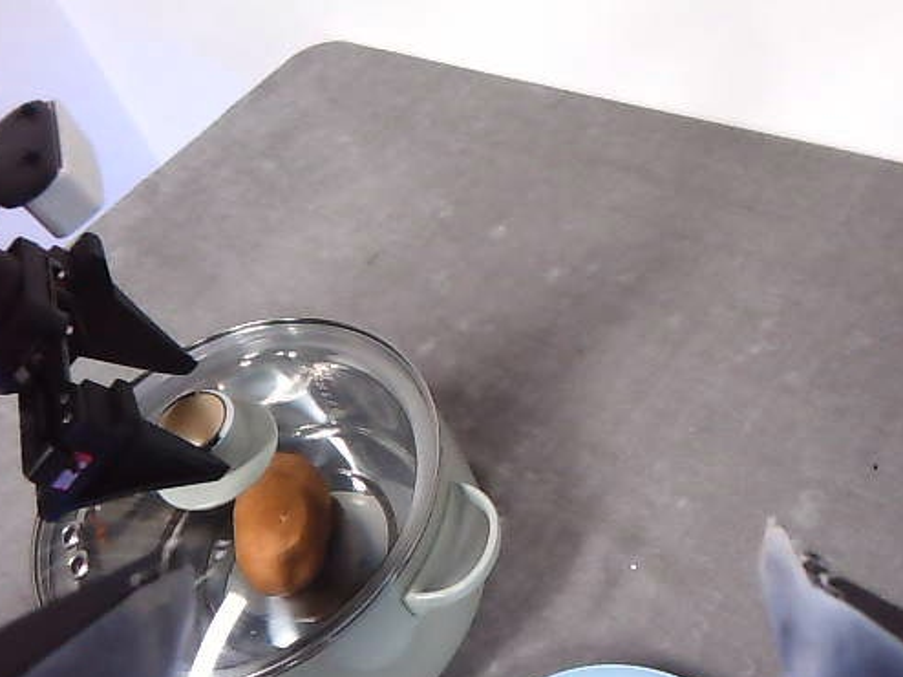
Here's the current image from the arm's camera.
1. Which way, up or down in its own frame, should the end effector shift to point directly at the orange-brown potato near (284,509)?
down
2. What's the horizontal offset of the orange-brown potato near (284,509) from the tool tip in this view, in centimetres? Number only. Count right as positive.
-11.6
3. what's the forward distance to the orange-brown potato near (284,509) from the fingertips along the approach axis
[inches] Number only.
12.4
